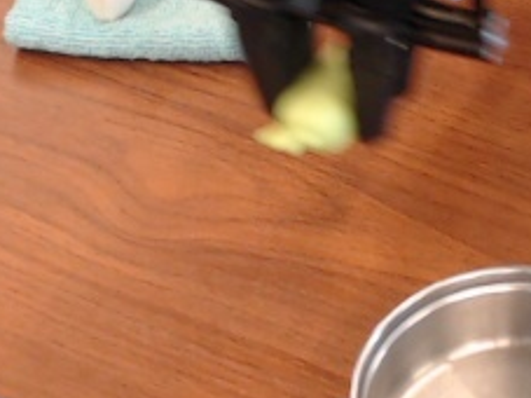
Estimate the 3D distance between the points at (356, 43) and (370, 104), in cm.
2.4
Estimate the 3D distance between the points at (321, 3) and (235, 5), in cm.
2.5
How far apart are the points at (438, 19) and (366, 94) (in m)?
0.034
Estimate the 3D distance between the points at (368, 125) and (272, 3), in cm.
4.8
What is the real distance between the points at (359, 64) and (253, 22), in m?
0.034
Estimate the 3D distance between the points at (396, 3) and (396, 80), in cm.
2.4
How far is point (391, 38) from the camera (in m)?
0.400
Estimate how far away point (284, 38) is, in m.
0.427
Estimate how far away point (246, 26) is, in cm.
41.9
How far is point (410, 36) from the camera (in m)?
0.409
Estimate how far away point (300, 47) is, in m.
0.441
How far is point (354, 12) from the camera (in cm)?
41.1
